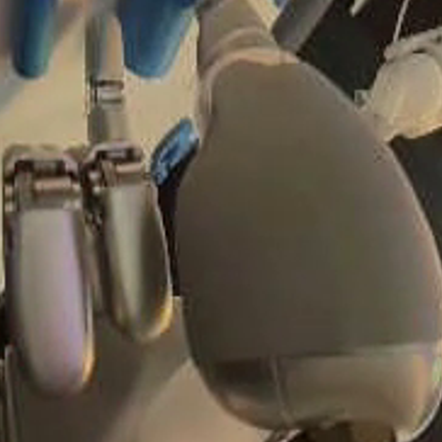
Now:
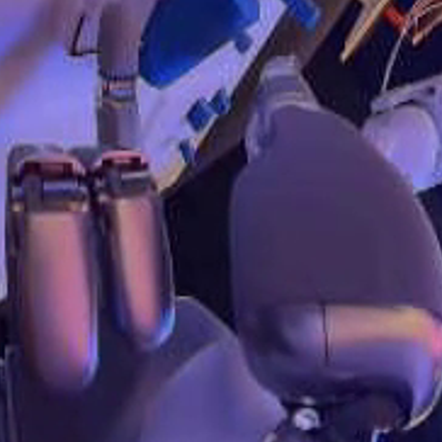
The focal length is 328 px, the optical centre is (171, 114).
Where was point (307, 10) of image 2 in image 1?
out of view
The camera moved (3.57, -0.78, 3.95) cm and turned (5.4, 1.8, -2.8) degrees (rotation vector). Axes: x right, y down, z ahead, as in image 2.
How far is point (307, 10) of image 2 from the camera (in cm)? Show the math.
Same point in image 1: out of view, so can't triangulate
Depth by eye ≈ 22.1 cm
